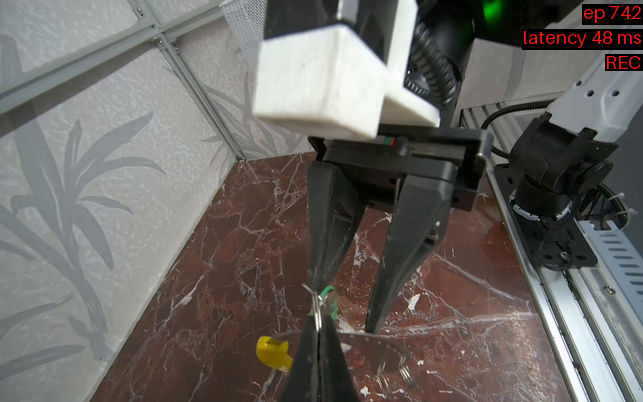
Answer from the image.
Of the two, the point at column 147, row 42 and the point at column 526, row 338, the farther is the point at column 147, row 42.
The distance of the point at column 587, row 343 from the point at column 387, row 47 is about 41 cm.
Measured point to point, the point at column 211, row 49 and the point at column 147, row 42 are 15 cm apart.
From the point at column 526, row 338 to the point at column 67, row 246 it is 75 cm.
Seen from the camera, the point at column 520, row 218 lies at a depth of 37 cm.
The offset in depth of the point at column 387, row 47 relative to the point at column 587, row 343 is -20 cm.
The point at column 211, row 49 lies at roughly 61 cm from the camera.
